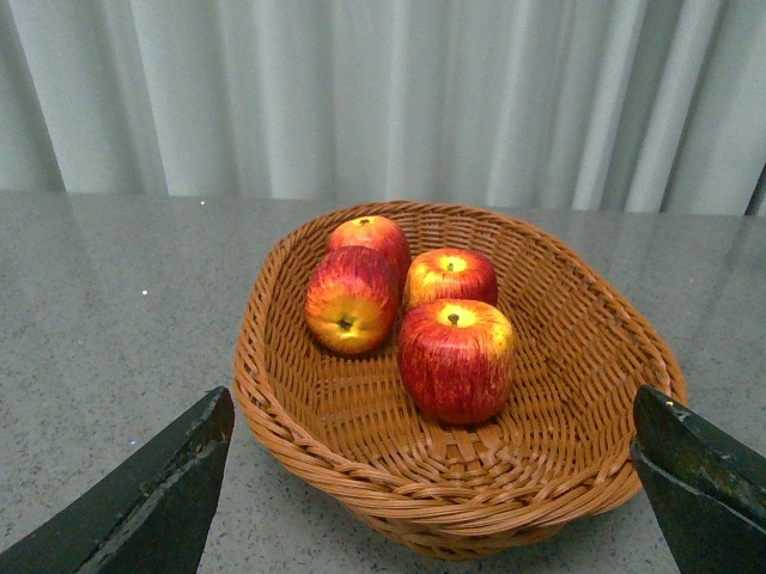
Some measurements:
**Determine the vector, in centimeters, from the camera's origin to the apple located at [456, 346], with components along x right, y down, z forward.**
4.0, 2.8, 25.6

